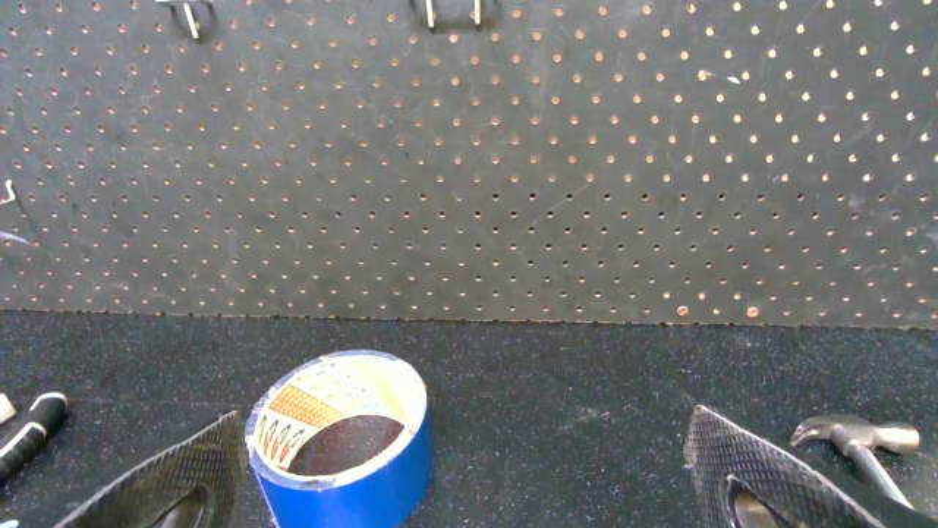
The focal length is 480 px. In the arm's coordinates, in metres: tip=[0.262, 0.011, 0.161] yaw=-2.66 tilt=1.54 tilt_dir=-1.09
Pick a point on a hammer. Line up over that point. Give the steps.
Hammer: at (861, 443)
Where the gripper would land: below the image
Offset right in the image ~ 0.209 m
Offset up in the image ~ 0.110 m
Image right, in the arm's axes = (cos(yaw), sin(yaw)) = (cos(-2.66), sin(-2.66)) = (-0.886, -0.463)
Image up, in the arm's axes = (-sin(yaw), cos(yaw)) = (0.463, -0.886)
Move = offset right * image right + offset up * image up = 0.209 * (-0.886, -0.463) + 0.110 * (0.463, -0.886) = (-0.134, -0.194) m
Goal = tip + move = (0.262, 0.011) + (-0.134, -0.194) = (0.128, -0.183) m
Distance to move = sqrt((-0.134)**2 + (-0.194)**2) = 0.236 m
Already lined up (within 0.02 m)? 0.236 >= 0.02, so no
